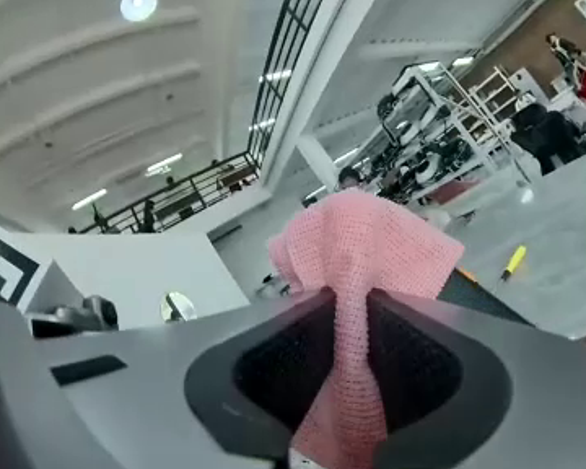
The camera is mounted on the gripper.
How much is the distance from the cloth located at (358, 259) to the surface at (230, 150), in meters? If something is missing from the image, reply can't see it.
8.69 meters

